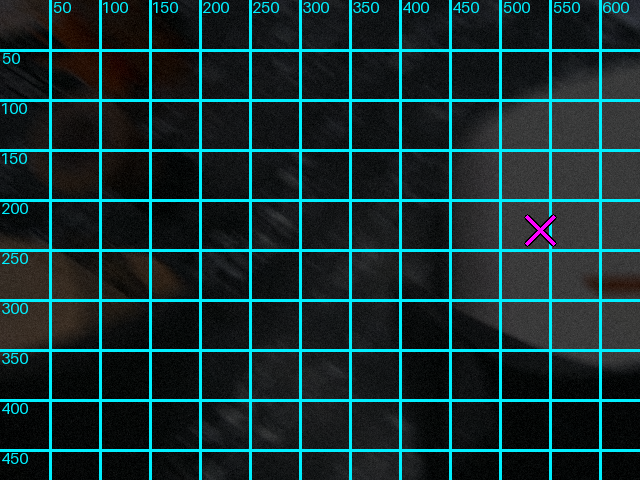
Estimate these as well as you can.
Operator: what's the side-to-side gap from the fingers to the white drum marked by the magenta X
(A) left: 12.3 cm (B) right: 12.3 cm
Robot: (B) right: 12.3 cm
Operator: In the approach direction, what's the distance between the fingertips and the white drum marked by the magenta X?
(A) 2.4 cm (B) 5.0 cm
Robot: (B) 5.0 cm
